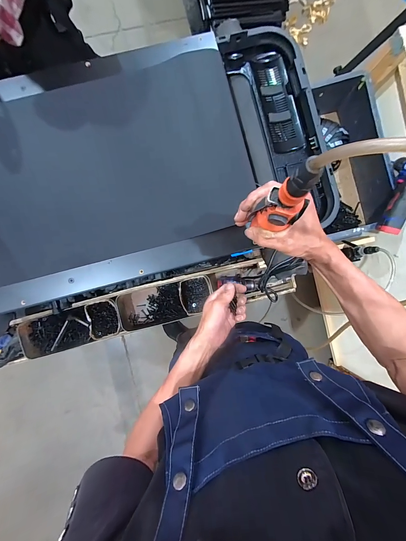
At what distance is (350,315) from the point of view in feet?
1.214

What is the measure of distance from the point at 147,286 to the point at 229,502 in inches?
24.76

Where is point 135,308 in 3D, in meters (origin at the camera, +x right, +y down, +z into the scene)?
(-0.239, 0.137, 0.834)

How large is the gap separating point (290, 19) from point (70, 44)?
1.482 meters

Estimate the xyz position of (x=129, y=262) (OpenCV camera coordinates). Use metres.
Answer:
(-0.167, -0.018, 0.527)

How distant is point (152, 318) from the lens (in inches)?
32.74

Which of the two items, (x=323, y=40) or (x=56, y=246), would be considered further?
(x=323, y=40)

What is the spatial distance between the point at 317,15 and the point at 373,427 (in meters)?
2.242

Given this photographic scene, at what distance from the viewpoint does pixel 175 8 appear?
145.2 centimetres

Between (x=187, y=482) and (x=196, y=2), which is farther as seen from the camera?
(x=196, y=2)

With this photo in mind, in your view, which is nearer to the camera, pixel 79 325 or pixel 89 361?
pixel 79 325

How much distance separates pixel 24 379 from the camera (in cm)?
158.2

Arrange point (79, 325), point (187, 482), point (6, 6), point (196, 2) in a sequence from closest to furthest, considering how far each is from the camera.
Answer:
point (187, 482), point (6, 6), point (79, 325), point (196, 2)

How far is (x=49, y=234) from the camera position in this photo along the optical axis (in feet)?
1.767

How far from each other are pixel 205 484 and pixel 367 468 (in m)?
0.141

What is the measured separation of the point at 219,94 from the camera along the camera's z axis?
52.4cm

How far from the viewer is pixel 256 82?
0.576 meters

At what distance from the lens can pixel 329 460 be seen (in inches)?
7.76

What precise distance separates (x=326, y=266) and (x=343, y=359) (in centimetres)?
125.3

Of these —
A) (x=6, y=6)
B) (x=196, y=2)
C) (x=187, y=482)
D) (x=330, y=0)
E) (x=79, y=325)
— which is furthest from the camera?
(x=330, y=0)

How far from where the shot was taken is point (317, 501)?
6.77 inches

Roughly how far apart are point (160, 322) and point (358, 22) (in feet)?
6.928

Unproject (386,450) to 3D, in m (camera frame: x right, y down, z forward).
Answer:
(0.155, 0.153, 0.201)
